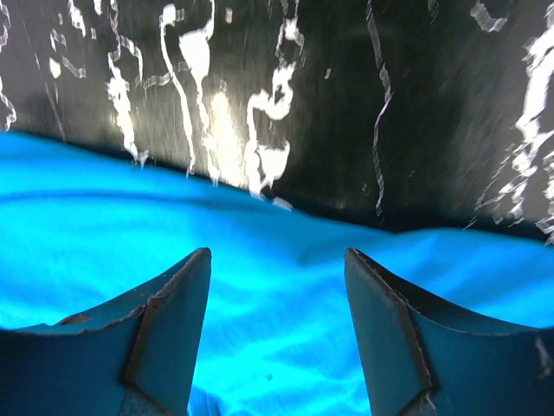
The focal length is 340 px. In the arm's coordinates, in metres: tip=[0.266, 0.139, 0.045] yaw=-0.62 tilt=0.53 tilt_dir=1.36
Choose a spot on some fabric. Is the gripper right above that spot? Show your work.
Fabric: pixel (93, 224)
Going straight down, the gripper lands at: (291, 226)
Gap right in the image ≈ -0.117 m
Gap up in the image ≈ -0.006 m
Image right, in the arm's axes = (cos(yaw), sin(yaw)) = (cos(-0.62), sin(-0.62)) = (0.814, -0.581)
Image up, in the arm's axes = (-sin(yaw), cos(yaw)) = (0.581, 0.814)
Move = gap right × image right + gap up × image up = -0.117 × (0.814, -0.581) + (-0.006) × (0.581, 0.814) = (-0.099, 0.063) m
New position = tip + move = (0.266, 0.139) + (-0.099, 0.063) = (0.167, 0.202) m
Distance to move = √((-0.099)² + 0.063²) = 0.117 m
Lined up (within 0.02 m)? 0.117 ≥ 0.02, so no
